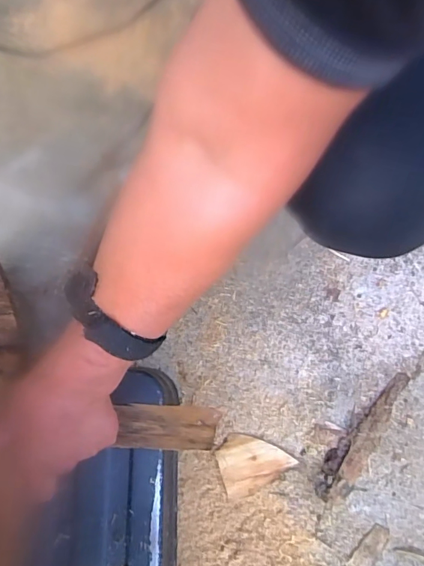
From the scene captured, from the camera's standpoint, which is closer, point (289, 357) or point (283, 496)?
point (283, 496)

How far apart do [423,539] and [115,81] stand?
2.222ft

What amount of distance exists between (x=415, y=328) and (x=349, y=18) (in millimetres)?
455

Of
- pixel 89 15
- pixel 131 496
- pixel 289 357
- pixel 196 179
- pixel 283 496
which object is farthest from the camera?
pixel 89 15

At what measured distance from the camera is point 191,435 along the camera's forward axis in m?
0.396

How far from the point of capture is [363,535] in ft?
1.436

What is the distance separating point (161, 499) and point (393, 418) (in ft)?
0.876

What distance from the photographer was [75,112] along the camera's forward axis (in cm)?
60.8

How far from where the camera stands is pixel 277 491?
0.453 meters

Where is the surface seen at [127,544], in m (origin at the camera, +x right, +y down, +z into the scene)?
(-0.075, 0.231, 0.373)

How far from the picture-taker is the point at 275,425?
1.563ft

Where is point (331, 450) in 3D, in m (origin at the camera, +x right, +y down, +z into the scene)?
(0.127, 0.178, 0.462)

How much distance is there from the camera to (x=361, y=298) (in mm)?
531

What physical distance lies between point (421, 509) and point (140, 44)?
0.698 metres

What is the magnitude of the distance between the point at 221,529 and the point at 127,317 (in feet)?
0.955

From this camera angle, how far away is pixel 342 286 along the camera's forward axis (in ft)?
1.756

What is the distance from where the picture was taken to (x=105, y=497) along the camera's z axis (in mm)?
387

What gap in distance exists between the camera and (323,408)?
48.2 cm

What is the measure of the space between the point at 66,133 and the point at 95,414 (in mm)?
423

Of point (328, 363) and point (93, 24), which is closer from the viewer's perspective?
point (328, 363)

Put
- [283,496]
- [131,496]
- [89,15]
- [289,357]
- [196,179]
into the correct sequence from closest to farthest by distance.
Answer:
[196,179]
[131,496]
[283,496]
[289,357]
[89,15]

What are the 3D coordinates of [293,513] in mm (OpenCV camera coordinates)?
(84, 238, 445)

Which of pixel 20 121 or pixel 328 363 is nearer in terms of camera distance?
pixel 328 363
